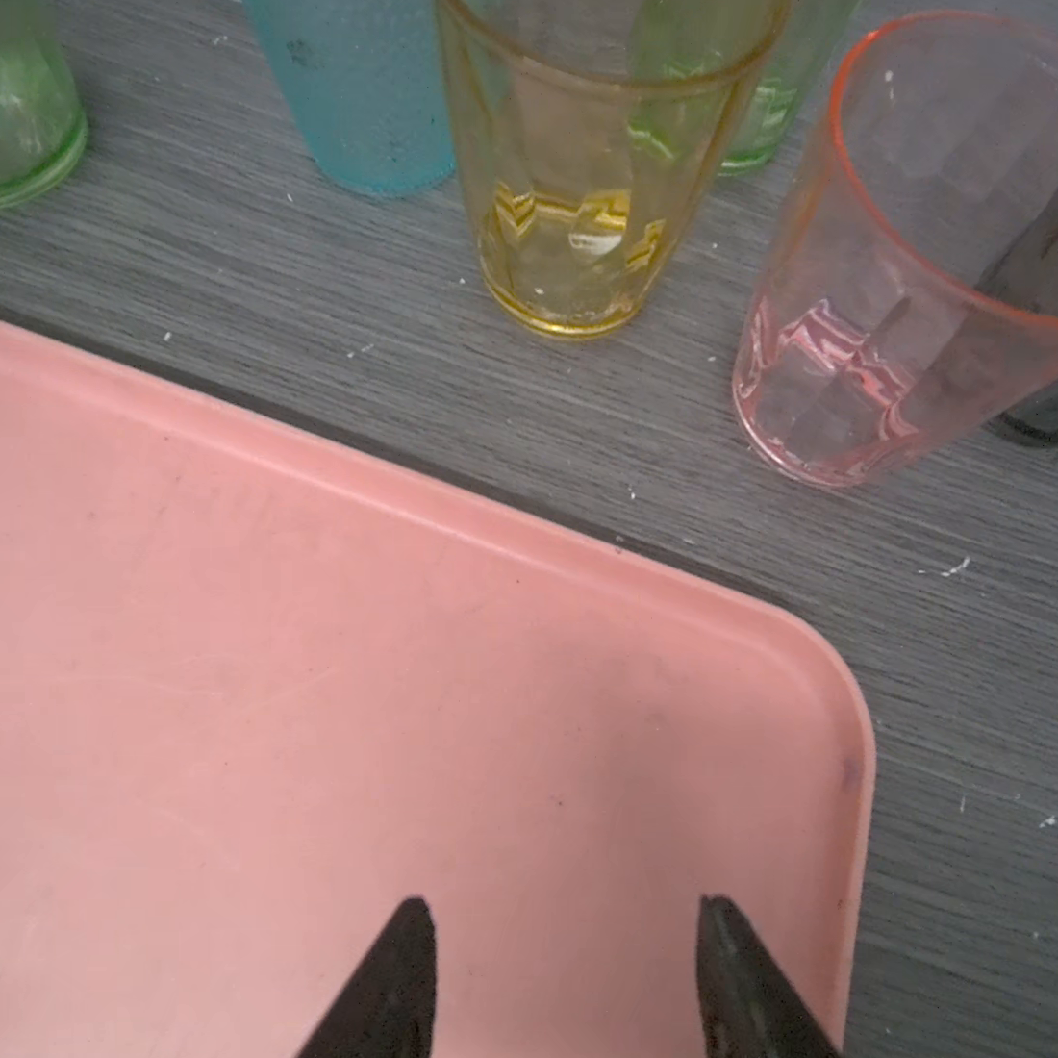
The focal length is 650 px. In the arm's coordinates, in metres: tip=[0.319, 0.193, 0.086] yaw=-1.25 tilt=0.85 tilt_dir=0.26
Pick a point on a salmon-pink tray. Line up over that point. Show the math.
Salmon-pink tray: at (138, 683)
Spot straight below the gripper: (547, 888)
Error right in the image: about -0.105 m
Error up in the image: about 0.046 m
Image right, in the arm's axes = (cos(yaw), sin(yaw)) = (cos(-1.25), sin(-1.25)) = (0.315, -0.949)
Image up, in the arm's axes = (-sin(yaw), cos(yaw)) = (0.949, 0.315)
Move = error right * image right + error up * image up = -0.105 * (0.315, -0.949) + 0.046 * (0.949, 0.315) = (0.011, 0.114) m
New position = tip + move = (0.319, 0.193) + (0.011, 0.114) = (0.330, 0.307) m
Length of the move = sqrt(0.011^2 + 0.114^2) = 0.115 m
Lined up to begin with (within 0.02 m)? 0.115 >= 0.02, so no
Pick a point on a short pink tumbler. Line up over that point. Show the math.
Short pink tumbler: at (959, 117)
Spot straight below the gripper: (547, 888)
Error right in the image: about 0.102 m
Error up in the image: about 0.170 m
Image right, in the arm's axes = (cos(yaw), sin(yaw)) = (cos(-1.25), sin(-1.25)) = (0.315, -0.949)
Image up, in the arm's axes = (-sin(yaw), cos(yaw)) = (0.949, 0.315)
Move = error right * image right + error up * image up = 0.102 * (0.315, -0.949) + 0.170 * (0.949, 0.315) = (0.193, -0.043) m
New position = tip + move = (0.319, 0.193) + (0.193, -0.043) = (0.512, 0.150) m
Length of the move = sqrt(0.193^2 + (-0.043)^2) = 0.198 m
Lined up to begin with (within 0.02 m)? 0.198 >= 0.02, so no
